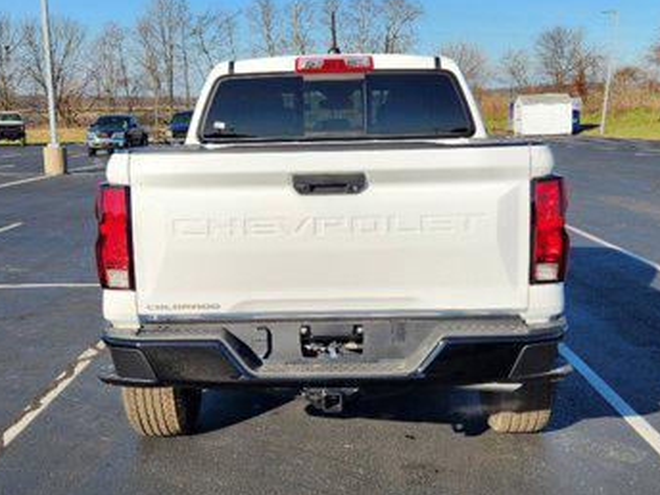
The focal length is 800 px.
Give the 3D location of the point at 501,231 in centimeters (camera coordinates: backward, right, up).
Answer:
(-338, 72, 7)

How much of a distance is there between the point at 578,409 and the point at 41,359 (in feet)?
12.5

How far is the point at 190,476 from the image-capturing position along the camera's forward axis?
13.0 feet

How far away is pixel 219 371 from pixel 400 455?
1.28m

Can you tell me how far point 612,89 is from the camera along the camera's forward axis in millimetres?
81021

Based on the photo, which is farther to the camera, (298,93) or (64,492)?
(298,93)

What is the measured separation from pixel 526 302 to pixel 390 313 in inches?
23.2

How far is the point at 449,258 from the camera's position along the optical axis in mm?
3399

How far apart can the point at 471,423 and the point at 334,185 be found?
1957 mm

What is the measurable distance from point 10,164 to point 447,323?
31579mm

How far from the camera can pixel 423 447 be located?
429cm

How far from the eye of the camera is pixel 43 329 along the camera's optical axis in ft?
22.2

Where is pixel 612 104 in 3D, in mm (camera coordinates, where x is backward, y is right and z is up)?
(-73180, 25308, 12729)

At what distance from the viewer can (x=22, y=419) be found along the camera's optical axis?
186 inches

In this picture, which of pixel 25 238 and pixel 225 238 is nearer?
pixel 225 238

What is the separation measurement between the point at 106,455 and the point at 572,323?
13.7 ft

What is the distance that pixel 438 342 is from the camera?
3.37 metres

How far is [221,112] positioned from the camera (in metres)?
4.92

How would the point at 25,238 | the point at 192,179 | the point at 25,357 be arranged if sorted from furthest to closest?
the point at 25,238 → the point at 25,357 → the point at 192,179

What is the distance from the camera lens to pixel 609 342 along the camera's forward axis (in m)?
6.24

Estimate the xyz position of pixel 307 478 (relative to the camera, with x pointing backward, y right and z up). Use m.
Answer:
(-3.92, -0.11, -1.15)

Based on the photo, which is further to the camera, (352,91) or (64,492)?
(352,91)

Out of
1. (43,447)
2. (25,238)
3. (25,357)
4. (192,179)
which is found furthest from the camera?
(25,238)
